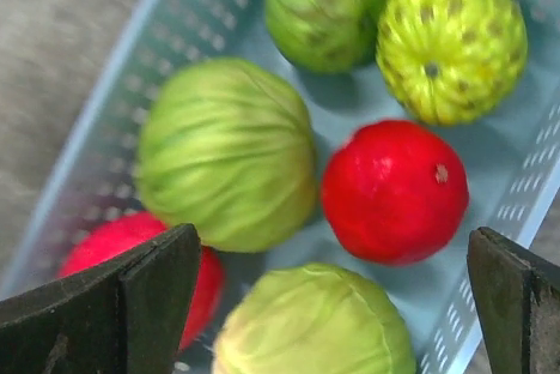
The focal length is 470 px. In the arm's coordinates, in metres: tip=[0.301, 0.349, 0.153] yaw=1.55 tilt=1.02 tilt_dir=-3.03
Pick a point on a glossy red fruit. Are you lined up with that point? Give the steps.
Glossy red fruit: at (394, 185)
Spot straight below the gripper: (374, 234)
Offset right in the picture ~ 0.011 m
Offset up in the picture ~ 0.022 m
Picture right, in the arm's axes = (cos(yaw), sin(yaw)) = (cos(1.55), sin(1.55)) = (0.021, 1.000)
Picture up, in the arm's axes = (-sin(yaw), cos(yaw)) = (-1.000, 0.021)
Move = offset right * picture right + offset up * picture up = 0.011 * (0.021, 1.000) + 0.022 * (-1.000, 0.021) = (-0.022, 0.011) m
Target = tip + move = (0.301, 0.349) + (-0.022, 0.011) = (0.279, 0.360) m
Length of the move = sqrt((-0.022)**2 + 0.011**2) = 0.025 m
Lined up (within 0.02 m)? 0.025 >= 0.02, so no
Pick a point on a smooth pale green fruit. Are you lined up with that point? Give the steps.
Smooth pale green fruit: at (226, 152)
Spot straight below the gripper: (374, 234)
Offset right in the picture ~ -0.059 m
Offset up in the picture ~ 0.034 m
Picture right, in the arm's axes = (cos(yaw), sin(yaw)) = (cos(1.55), sin(1.55)) = (0.021, 1.000)
Picture up, in the arm's axes = (-sin(yaw), cos(yaw)) = (-1.000, 0.021)
Move = offset right * picture right + offset up * picture up = -0.059 * (0.021, 1.000) + 0.034 * (-1.000, 0.021) = (-0.035, -0.058) m
Target = tip + move = (0.301, 0.349) + (-0.035, -0.058) = (0.266, 0.291) m
Length of the move = sqrt((-0.035)**2 + (-0.058)**2) = 0.068 m
Lined up (within 0.02 m)? 0.068 >= 0.02, so no
